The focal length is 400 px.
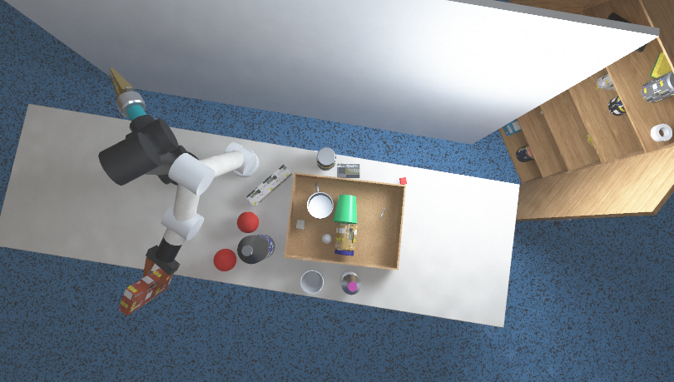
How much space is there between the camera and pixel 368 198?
4.904ft

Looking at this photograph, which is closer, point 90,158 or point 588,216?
point 588,216

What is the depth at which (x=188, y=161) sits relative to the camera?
1047 mm

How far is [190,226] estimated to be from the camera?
3.730ft

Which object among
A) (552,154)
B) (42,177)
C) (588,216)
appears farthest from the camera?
(552,154)

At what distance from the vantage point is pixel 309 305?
2.056 metres

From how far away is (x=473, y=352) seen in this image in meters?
2.061

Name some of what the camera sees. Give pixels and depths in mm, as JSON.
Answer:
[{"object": "box", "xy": [142, 292], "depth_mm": 1219}, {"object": "cup", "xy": [346, 210], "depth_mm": 1408}, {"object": "bottle", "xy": [255, 248], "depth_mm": 1194}, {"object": "card", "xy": [349, 171], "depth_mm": 1505}]

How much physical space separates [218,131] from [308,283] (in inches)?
42.12

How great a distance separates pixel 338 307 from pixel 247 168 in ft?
3.293

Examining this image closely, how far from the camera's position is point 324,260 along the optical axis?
139.6 cm

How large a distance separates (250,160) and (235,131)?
0.843m

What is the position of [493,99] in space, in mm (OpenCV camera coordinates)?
(584, -341, 1505)

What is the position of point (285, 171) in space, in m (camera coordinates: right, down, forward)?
(-0.187, -0.069, 1.460)

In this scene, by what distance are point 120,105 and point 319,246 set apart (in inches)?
31.05

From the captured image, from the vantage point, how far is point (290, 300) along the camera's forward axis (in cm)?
205.5

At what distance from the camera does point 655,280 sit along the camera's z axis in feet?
6.989

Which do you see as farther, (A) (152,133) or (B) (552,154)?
(B) (552,154)
